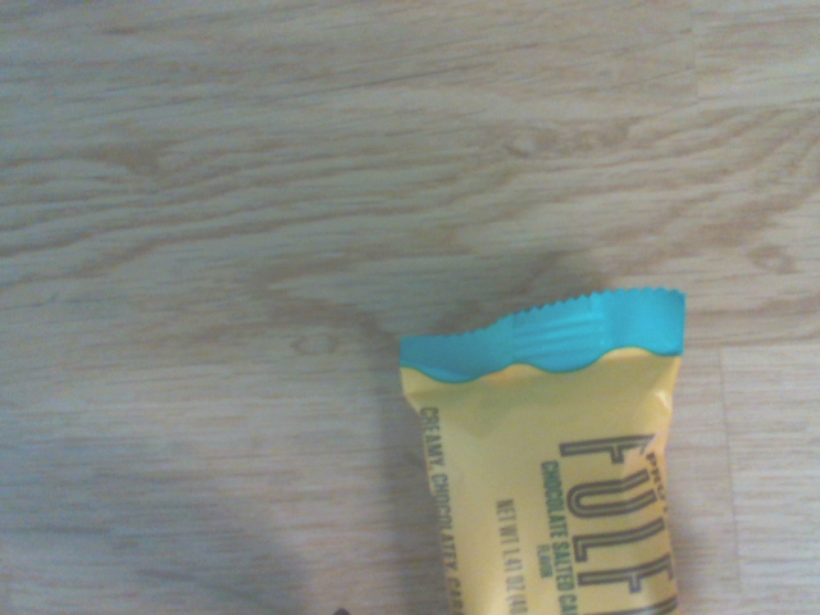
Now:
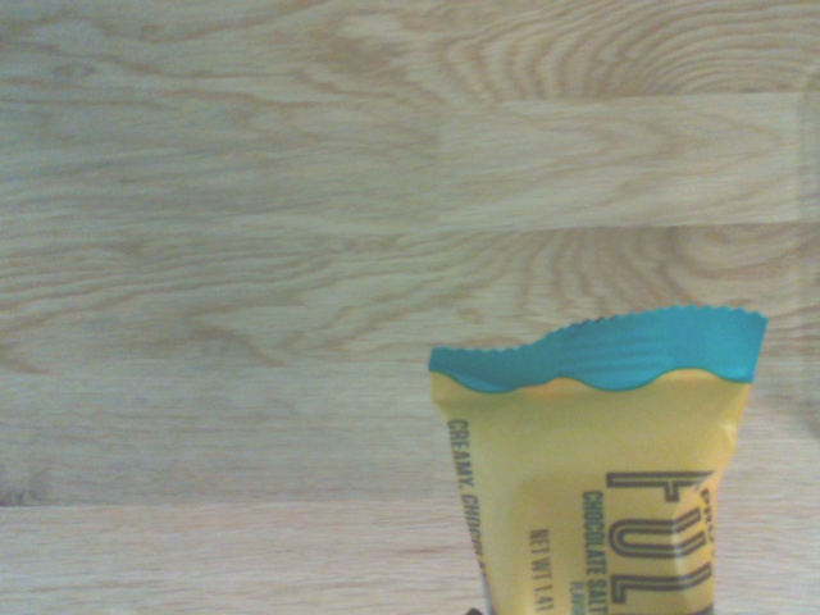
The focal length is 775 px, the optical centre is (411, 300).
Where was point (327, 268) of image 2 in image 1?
[510, 183]
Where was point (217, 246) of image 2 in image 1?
[305, 150]
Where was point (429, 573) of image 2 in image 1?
out of view
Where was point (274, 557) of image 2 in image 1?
out of view
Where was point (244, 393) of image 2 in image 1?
[375, 420]
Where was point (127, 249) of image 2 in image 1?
[131, 159]
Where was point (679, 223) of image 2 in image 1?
out of view
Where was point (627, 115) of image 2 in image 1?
out of view
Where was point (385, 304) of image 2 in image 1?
[616, 243]
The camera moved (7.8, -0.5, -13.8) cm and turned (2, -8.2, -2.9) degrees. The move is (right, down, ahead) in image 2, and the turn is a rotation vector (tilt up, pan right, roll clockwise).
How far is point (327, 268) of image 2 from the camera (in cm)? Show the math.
Same point in image 1: (510, 183)
Lens distortion: small
Without the rotation = (510, 183) rotated by (-2, 8.2, 2.9) degrees = (630, 216)
Disparity in x = 630 - 327 = 303 px
Pixels from centre = 630 - 411 = 219 px
Depth = (focal length * move right - pixels from centre * move ahead) / disparity = (775 * 7.8 - 219 * (-13.8)) / 303 = (6045 - (-3022.2)) / 303 = 9067.2 / 303 = 29.9 cm
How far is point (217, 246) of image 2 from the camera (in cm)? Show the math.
Same point in image 1: (305, 150)
Lens distortion: small
Without the rotation = (305, 150) rotated by (-2, 8.2, 2.9) degrees = (424, 177)
Disparity in x = 424 - 217 = 207 px
Pixels from centre = 424 - 411 = 13 px
Depth = (focal length * move right - pixels from centre * move ahead) / disparity = (775 * 7.8 - 13 * (-13.8)) / 207 = (6045 - (-179.4)) / 207 = 6224.4 / 207 = 30.1 cm
